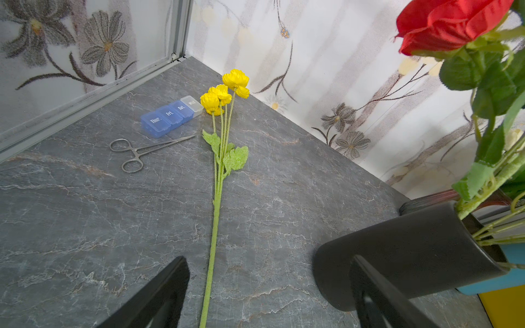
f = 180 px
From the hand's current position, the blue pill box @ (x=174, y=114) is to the left.
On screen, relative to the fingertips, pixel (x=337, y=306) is lower.
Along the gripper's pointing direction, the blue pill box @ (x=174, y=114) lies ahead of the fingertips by 26.7cm.
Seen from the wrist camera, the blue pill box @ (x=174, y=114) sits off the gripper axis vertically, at 1.1cm up.
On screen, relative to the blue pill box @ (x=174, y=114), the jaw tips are lower.
